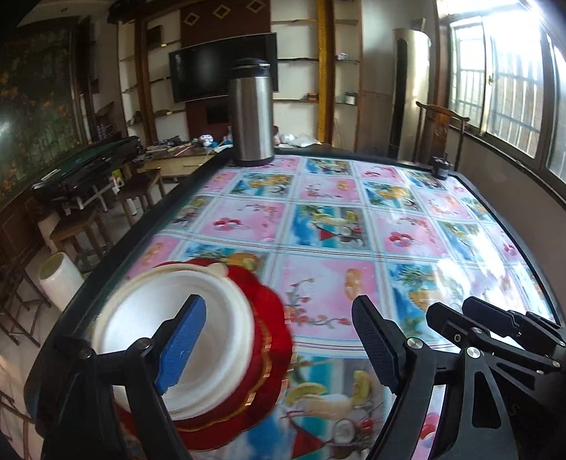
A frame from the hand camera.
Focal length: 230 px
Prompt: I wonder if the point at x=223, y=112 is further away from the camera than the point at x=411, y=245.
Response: yep

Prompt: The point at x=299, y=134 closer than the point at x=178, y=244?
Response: nope

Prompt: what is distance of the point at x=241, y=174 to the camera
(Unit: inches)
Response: 22.0 inches.

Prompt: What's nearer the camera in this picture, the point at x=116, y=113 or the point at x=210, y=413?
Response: The point at x=210, y=413 is the nearer one.

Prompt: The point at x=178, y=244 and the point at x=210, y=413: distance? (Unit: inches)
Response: 10.3 inches or so.

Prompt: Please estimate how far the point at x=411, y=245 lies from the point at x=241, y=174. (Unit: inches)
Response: That's roughly 16.8 inches.

